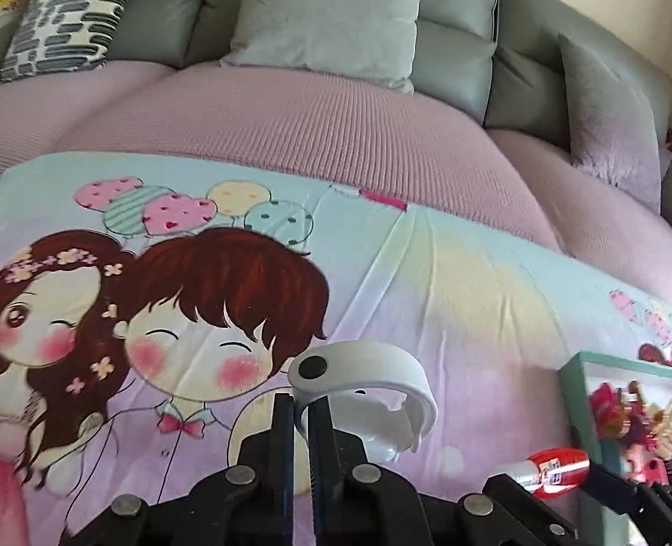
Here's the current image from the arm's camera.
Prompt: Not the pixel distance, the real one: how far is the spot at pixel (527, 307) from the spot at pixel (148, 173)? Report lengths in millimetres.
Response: 384 mm

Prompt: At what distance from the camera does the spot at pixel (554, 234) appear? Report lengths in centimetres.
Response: 50.5 cm

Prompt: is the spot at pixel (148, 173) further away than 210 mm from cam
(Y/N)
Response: Y

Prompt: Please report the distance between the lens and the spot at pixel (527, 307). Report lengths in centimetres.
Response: 29.7 cm

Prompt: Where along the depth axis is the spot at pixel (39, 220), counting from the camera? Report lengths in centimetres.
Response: 24.0 cm

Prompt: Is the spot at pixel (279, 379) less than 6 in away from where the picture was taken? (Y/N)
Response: N

